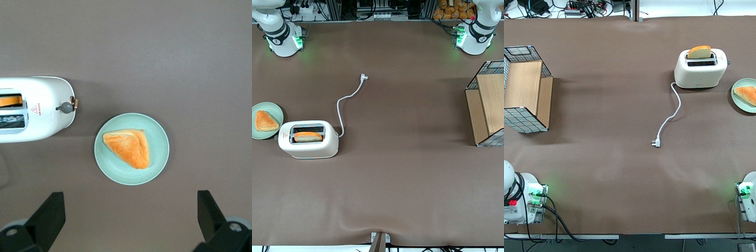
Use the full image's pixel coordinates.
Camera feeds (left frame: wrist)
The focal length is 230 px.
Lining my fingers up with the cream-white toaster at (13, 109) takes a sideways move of 10.0 inches left.
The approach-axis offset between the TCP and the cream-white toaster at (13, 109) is 11.4 inches.
